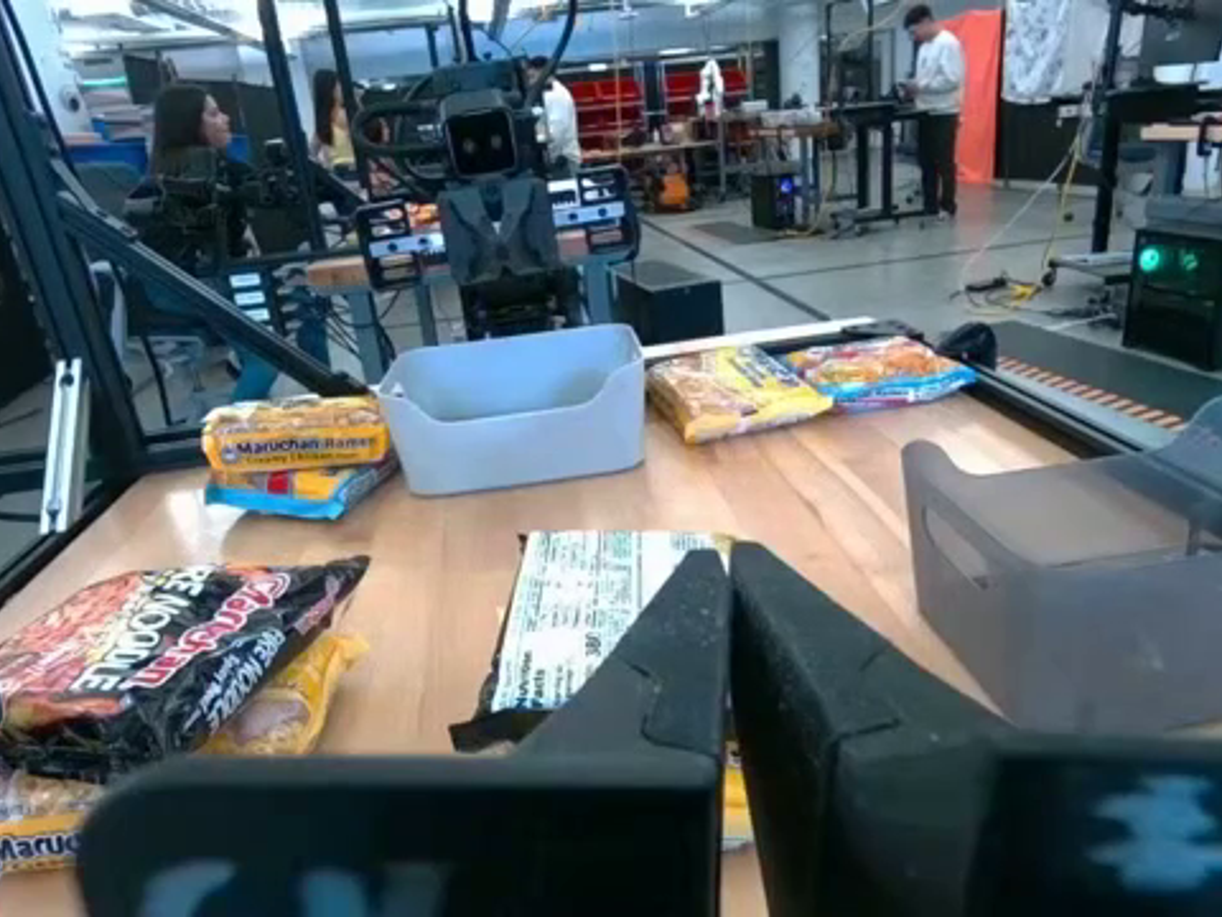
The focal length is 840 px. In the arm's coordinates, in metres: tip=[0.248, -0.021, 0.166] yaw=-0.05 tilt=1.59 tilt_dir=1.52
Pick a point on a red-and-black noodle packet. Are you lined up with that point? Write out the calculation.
Red-and-black noodle packet: at (110, 686)
Where the gripper would land if lowered straight down: below the image
Gap right in the image: about -0.207 m
Gap up in the image: about 0.157 m
Image right, in the arm's axes = (cos(yaw), sin(yaw)) = (cos(-0.05), sin(-0.05)) = (0.999, -0.050)
Image up, in the arm's axes = (-sin(yaw), cos(yaw)) = (0.050, 0.999)
Move = gap right * image right + gap up * image up = -0.207 * (0.999, -0.050) + 0.157 * (0.050, 0.999) = (-0.199, 0.167) m
New position = tip + move = (0.248, -0.021) + (-0.199, 0.167) = (0.049, 0.146) m
Length of the move = sqrt((-0.199)^2 + 0.167^2) = 0.260 m
Lined up (within 0.02 m)? 0.260 >= 0.02, so no
